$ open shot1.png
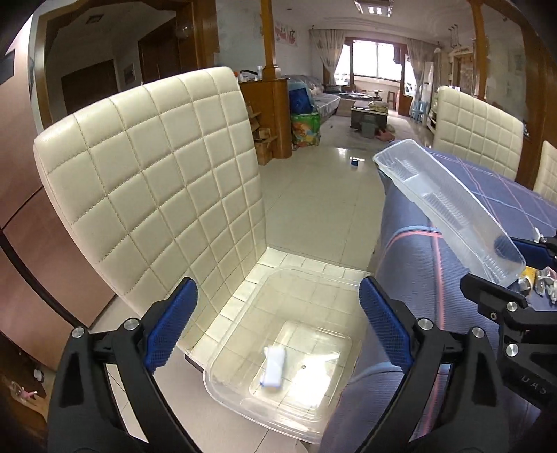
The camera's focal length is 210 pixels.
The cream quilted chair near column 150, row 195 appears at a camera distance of 0.27 meters.
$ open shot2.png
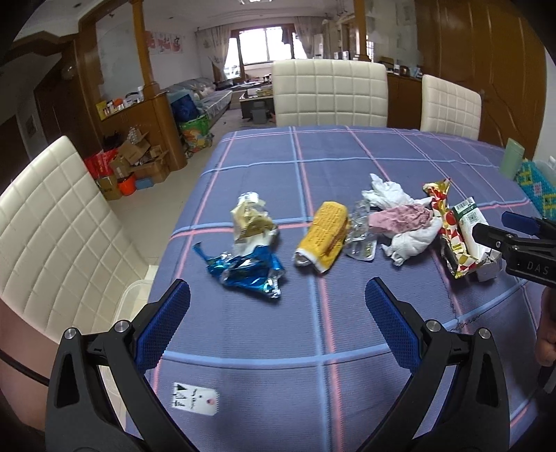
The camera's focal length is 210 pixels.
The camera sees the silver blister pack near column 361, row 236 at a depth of 0.21 meters.
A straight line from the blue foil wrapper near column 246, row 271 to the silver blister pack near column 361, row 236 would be 0.12 meters long.
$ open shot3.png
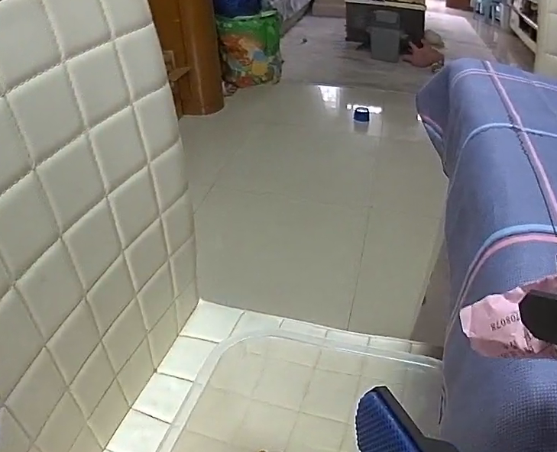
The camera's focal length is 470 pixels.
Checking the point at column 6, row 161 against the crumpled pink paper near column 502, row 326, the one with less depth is the crumpled pink paper near column 502, row 326.
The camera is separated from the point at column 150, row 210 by 0.46 meters.
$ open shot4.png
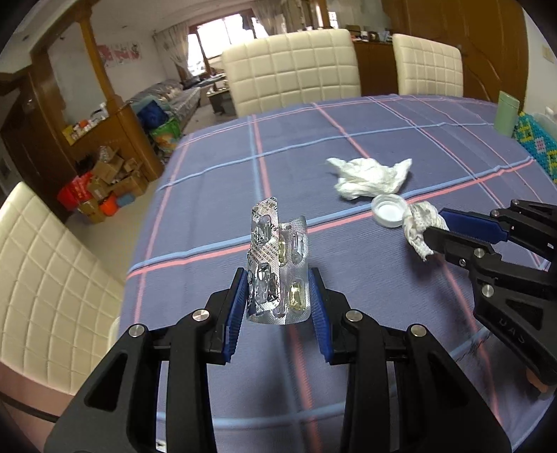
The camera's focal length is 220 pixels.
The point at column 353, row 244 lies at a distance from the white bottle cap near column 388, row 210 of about 0.06 meters.
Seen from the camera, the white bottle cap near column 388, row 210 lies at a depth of 0.20 meters.
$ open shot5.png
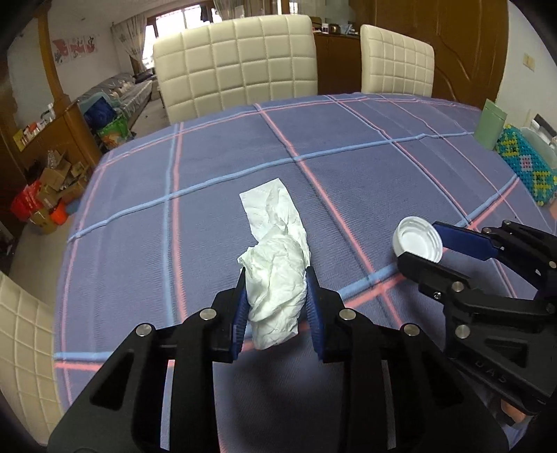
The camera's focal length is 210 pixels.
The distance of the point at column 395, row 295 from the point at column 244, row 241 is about 0.13 meters.
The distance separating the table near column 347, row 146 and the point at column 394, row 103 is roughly 0.28 meters.
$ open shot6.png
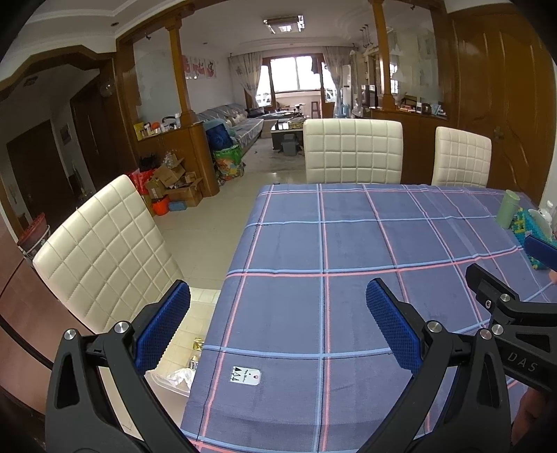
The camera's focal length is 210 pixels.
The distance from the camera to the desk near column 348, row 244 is 0.46 meters.
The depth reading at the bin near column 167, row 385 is 0.33 meters.
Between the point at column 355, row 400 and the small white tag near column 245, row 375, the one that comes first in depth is the point at column 355, row 400.
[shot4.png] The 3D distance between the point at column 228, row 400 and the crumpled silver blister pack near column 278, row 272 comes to 0.11 meters.
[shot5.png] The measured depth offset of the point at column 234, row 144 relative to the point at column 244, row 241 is 0.10 meters.
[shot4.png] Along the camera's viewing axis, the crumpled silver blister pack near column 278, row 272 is 0.11 meters out.
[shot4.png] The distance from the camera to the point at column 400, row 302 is 0.15 meters.
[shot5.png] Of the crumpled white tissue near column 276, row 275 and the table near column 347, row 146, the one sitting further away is the table.
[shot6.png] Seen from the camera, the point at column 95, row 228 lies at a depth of 0.40 meters.
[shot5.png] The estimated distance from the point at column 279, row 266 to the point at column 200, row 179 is 0.17 meters.
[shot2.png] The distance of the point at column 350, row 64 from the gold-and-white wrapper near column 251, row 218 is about 0.65 meters.
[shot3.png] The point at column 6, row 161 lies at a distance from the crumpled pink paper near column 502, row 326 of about 0.31 meters.
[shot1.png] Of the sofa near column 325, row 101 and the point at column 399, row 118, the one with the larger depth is the point at column 399, row 118.
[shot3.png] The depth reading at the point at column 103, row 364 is 0.43 meters.
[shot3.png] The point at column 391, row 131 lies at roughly 2.16 meters from the camera.
